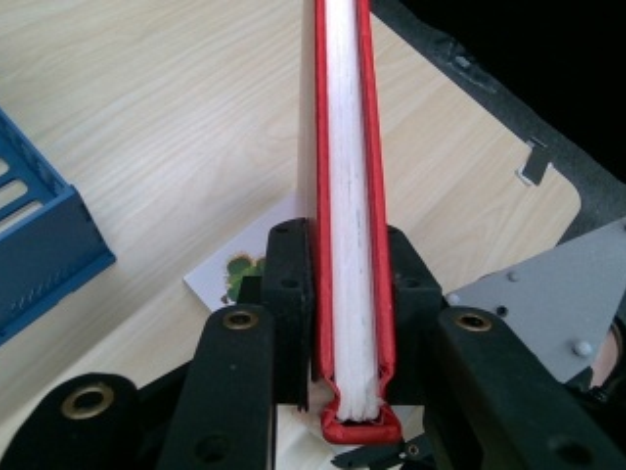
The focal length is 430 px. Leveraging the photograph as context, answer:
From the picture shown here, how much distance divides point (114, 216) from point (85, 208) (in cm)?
8.0

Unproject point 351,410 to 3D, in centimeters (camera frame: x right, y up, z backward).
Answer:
(0.7, -3.2, -7.7)

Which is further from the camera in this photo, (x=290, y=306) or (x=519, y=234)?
(x=519, y=234)

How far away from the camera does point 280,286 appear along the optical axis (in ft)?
0.269

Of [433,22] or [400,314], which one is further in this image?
[433,22]

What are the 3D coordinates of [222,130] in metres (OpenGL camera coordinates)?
(-0.080, 0.092, -0.372)

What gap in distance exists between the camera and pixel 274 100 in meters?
0.398

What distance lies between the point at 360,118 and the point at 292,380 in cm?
5.9

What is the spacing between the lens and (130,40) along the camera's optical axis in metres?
0.386

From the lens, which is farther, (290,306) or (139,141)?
(139,141)

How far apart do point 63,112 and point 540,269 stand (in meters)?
0.362

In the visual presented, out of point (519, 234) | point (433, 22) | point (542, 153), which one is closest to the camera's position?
point (519, 234)

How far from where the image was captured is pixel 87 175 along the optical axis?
0.326 metres

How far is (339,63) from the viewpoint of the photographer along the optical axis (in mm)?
103

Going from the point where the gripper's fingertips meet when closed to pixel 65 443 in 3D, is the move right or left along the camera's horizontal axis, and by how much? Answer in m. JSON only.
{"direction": "left", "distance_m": 0.036}

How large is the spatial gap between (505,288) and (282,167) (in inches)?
9.22

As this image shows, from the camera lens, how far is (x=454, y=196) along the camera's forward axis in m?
0.400

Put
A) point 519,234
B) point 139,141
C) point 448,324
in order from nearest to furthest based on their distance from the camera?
1. point 448,324
2. point 139,141
3. point 519,234

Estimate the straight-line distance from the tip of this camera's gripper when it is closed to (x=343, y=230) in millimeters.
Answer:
27

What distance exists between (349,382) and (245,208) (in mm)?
281

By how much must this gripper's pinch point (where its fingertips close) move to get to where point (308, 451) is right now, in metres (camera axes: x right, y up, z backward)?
(-0.008, -0.140, -0.174)

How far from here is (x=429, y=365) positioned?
0.263 ft

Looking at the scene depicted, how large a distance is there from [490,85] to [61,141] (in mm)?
1312

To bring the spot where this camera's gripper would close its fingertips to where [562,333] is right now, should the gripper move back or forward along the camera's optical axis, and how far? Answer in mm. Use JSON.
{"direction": "forward", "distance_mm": 53}

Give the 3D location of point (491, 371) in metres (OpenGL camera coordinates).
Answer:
(0.026, -0.020, -0.063)

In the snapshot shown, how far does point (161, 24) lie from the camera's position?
0.402 metres

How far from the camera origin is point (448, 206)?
39.4 cm
